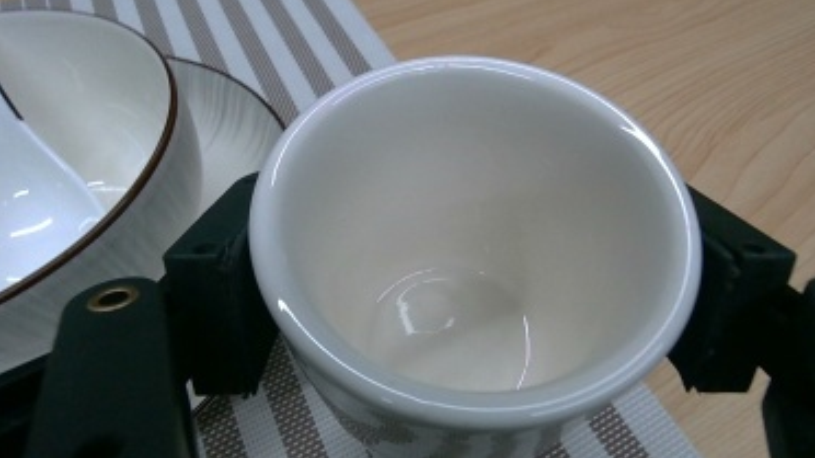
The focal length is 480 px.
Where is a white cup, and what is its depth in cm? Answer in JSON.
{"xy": [478, 253], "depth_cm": 12.4}
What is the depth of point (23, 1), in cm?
28.4
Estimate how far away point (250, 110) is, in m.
0.194
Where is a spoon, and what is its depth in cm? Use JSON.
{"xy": [29, 207], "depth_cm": 15.0}
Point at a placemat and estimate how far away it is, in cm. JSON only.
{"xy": [248, 12], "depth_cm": 28.0}
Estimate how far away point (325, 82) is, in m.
0.246
